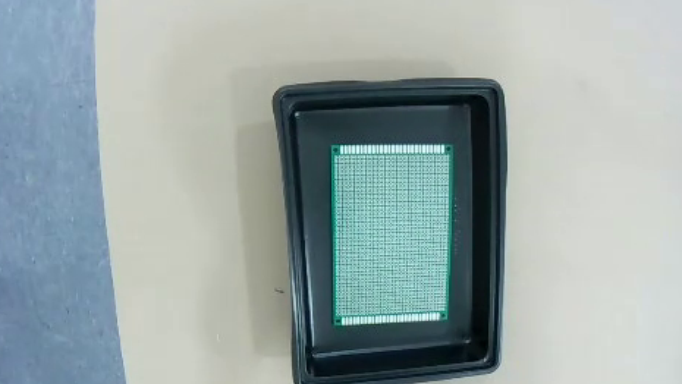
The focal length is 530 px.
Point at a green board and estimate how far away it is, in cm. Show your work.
Pixel: (390, 189)
Edges: (392, 144), (392, 323)
Apparent size = 323 - 144 = 179 px
Real size ≈ 11.9 cm
Depth = focal length · real size / apparent size = 530 · 11.9 / 179 = 35.2 cm
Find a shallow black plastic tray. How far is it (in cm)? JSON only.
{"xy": [420, 110], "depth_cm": 31.5}
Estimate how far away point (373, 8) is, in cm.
30.1
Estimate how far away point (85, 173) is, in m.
1.19
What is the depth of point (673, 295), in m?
0.35
